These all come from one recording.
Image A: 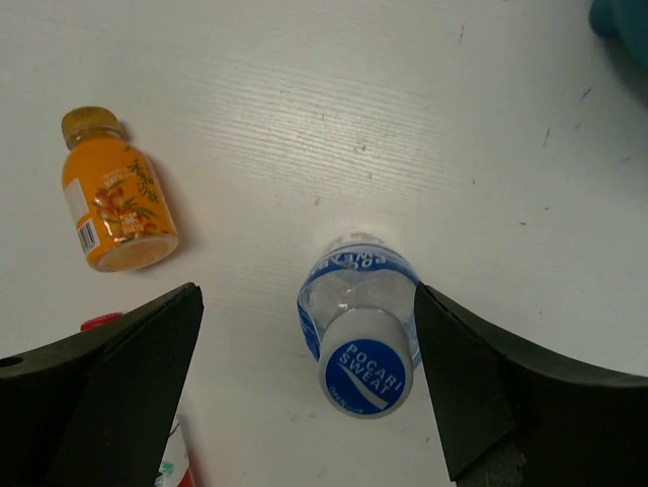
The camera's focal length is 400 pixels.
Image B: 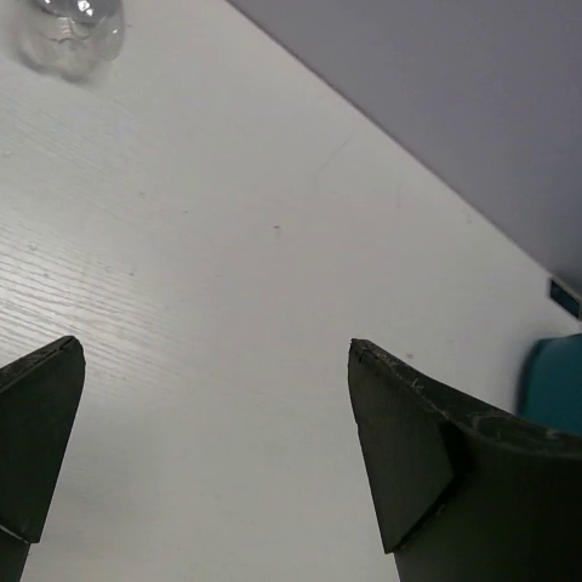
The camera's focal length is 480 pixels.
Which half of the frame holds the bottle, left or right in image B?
left
